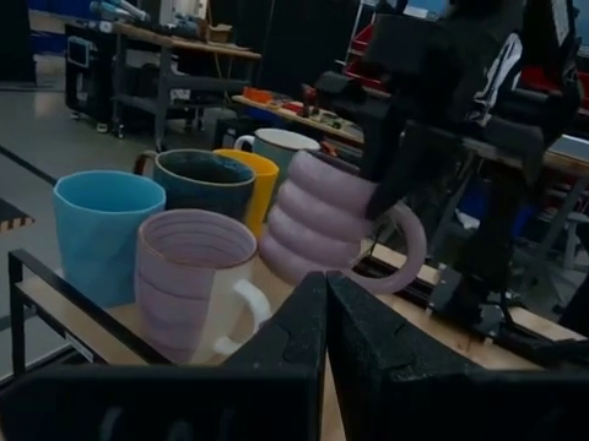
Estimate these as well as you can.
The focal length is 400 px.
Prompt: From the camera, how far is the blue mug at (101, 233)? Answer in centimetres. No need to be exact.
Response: It's roughly 30 cm from the lens.

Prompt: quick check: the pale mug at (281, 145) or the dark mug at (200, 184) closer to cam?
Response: The dark mug is closer.

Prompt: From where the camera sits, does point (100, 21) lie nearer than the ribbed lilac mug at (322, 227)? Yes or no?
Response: No.

